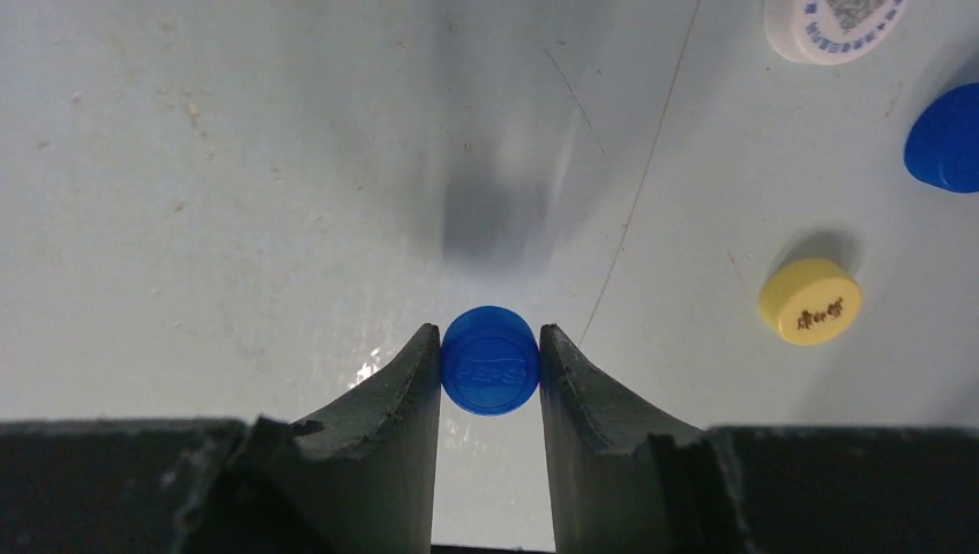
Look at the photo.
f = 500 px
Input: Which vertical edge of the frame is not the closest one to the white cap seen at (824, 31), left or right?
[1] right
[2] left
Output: 2
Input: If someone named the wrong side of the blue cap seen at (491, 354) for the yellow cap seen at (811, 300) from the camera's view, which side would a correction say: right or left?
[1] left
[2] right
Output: 2
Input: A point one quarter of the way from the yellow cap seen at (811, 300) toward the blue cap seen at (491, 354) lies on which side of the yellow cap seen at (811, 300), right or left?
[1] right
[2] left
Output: 2
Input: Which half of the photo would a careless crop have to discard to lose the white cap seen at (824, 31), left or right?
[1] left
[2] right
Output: 2
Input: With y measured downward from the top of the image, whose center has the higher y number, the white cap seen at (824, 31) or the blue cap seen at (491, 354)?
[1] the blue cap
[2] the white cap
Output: 1
